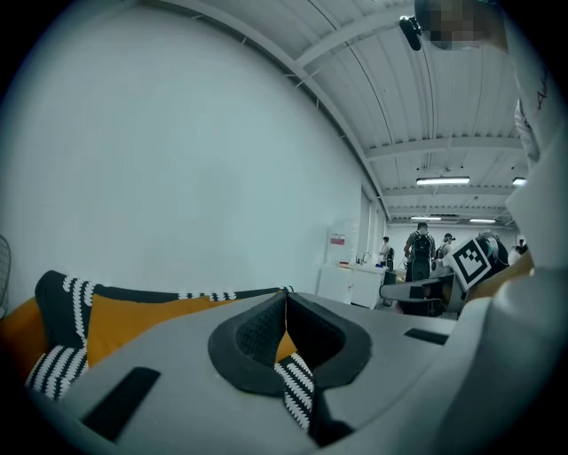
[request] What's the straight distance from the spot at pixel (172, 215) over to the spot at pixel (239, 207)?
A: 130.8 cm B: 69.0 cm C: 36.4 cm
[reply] C
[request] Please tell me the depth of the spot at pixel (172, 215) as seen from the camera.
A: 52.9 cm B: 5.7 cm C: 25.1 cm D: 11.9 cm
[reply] A
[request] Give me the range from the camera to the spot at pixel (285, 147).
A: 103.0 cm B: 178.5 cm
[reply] A
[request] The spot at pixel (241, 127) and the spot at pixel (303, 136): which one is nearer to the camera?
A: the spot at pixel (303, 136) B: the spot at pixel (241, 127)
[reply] B
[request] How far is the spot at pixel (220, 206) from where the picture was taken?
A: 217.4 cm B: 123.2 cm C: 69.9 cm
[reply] C
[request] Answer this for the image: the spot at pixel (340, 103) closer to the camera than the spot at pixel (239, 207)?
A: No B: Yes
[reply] A
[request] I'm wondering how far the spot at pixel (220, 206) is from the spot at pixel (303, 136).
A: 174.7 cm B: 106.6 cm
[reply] B
